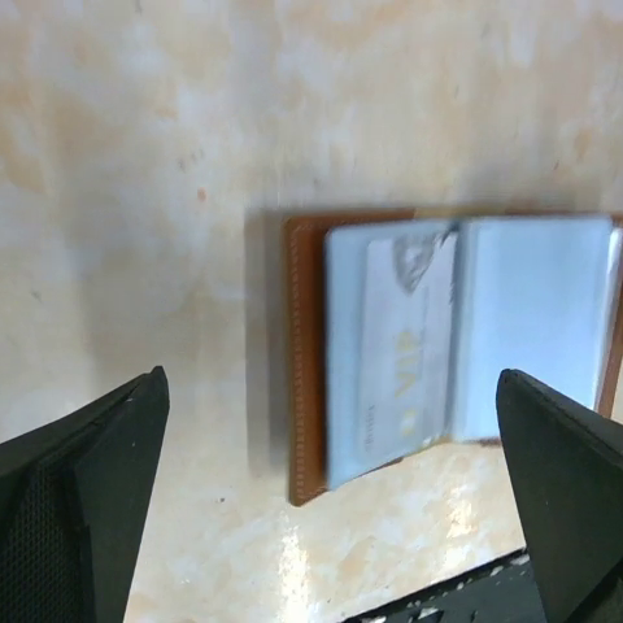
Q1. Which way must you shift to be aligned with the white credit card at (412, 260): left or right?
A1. Right

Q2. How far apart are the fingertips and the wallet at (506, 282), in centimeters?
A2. 10.2 centimeters

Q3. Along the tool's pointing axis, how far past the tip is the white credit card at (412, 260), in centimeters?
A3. 6.8 centimeters

